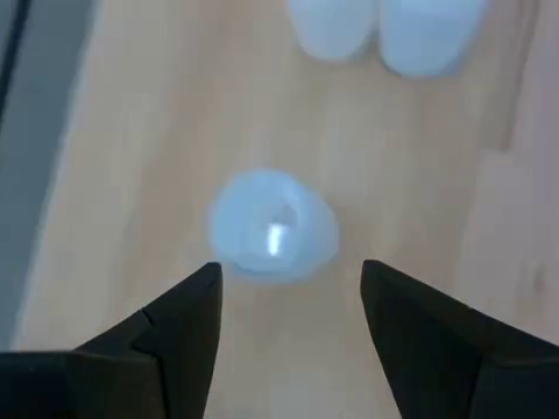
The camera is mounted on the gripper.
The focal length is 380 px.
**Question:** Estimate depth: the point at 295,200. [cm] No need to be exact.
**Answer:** 15 centimeters.

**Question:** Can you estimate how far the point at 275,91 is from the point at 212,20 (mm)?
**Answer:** 49 millimeters.

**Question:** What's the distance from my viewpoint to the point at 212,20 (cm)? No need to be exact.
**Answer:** 18 centimeters.

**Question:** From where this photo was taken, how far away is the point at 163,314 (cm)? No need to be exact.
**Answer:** 7 centimeters.

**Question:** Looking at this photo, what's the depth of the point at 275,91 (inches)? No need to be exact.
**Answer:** 7 inches.

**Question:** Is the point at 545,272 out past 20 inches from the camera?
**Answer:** No.

